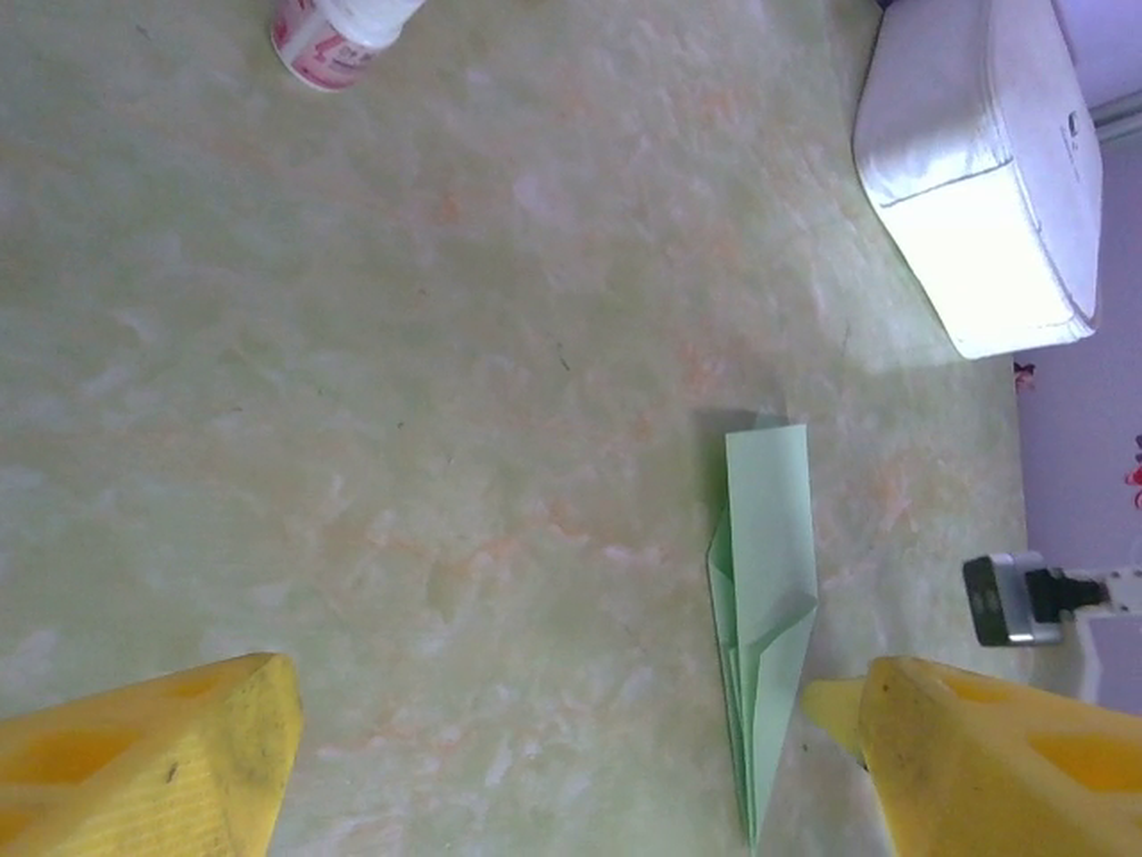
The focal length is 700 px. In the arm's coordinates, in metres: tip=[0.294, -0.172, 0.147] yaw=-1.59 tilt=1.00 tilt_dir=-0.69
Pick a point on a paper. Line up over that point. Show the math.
Paper: at (762, 563)
Going straight down, the gripper lands at: (242, 606)
Error right in the image ≈ 0.242 m
Error up in the image ≈ 0.018 m
Image right, in the arm's axes = (cos(yaw), sin(yaw)) = (cos(-1.59), sin(-1.59)) = (-0.019, -1.000)
Image up, in the arm's axes = (-sin(yaw), cos(yaw)) = (1.000, -0.019)
Move = error right × image right + error up × image up = 0.242 × (-0.019, -1.000) + 0.018 × (1.000, -0.019) = (0.013, -0.242) m
New position = tip + move = (0.294, -0.172) + (0.013, -0.242) = (0.307, -0.414) m
Distance to move = √(0.013² + (-0.242)²) = 0.242 m
Lined up before the move (within 0.02 m)? 0.242 ≥ 0.02, so no
